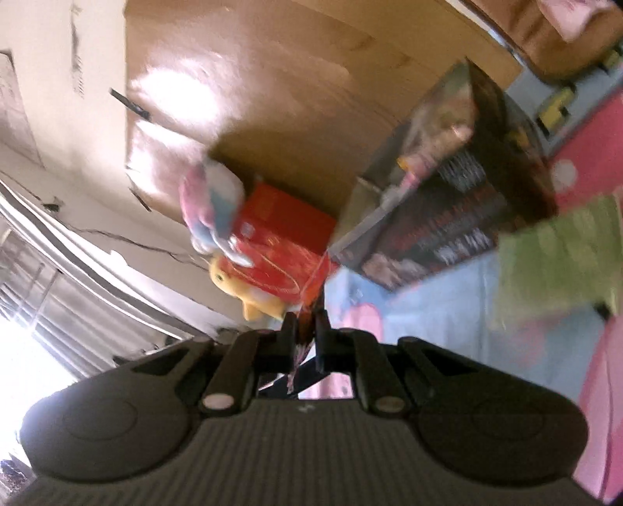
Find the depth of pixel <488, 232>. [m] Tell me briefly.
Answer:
Seen from the camera, pixel <488, 232> lies at a depth of 0.161 meters.
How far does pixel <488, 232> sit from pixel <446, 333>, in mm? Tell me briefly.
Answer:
Measured in 3D, the distance from pixel <446, 333> to pixel <488, 232> is 77 millimeters.
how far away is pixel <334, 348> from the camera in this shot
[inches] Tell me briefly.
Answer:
Seen from the camera, pixel <334, 348> lies at a depth of 3.5 inches.
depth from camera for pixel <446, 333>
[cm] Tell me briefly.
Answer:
Pixel <446, 333> lies at roughly 18.4 centimeters from the camera.
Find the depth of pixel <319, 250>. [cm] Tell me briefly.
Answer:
In camera coordinates, pixel <319, 250> has a depth of 49.4 centimeters.
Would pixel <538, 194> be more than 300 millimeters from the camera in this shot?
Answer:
No
